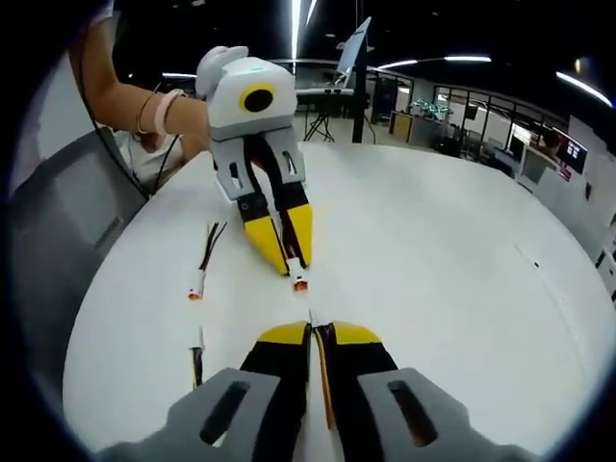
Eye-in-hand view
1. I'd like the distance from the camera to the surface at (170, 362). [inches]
3.5in
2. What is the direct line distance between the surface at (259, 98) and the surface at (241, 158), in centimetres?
5.5cm
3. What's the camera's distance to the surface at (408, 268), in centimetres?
16.6cm
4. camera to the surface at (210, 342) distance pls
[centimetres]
10.7cm
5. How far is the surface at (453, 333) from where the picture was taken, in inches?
4.4in
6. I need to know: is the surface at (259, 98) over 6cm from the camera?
yes
